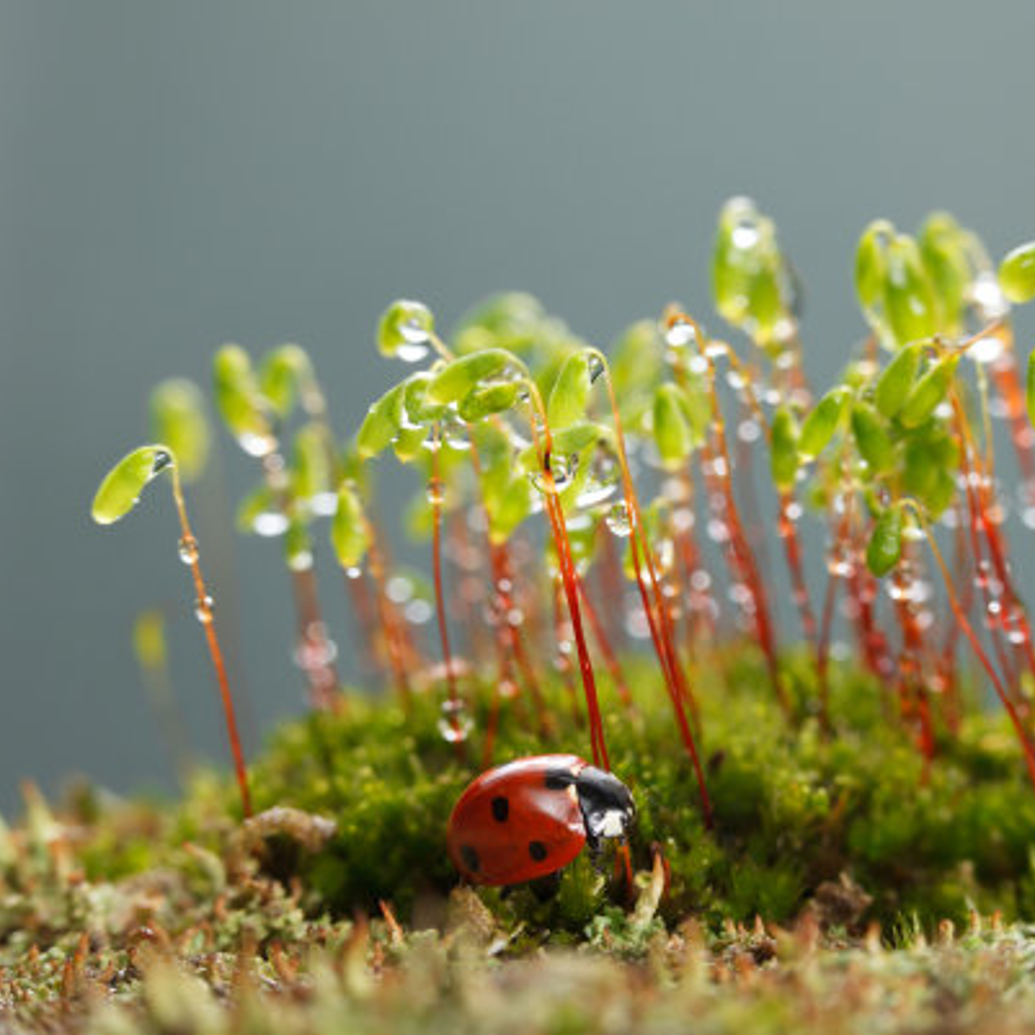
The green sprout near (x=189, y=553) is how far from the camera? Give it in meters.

about 0.088 m

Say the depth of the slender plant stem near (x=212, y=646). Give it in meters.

about 0.088 m

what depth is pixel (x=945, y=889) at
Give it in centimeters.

about 8.8 cm

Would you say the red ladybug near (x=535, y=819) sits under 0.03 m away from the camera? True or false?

false

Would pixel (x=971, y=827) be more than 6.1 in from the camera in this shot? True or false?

false

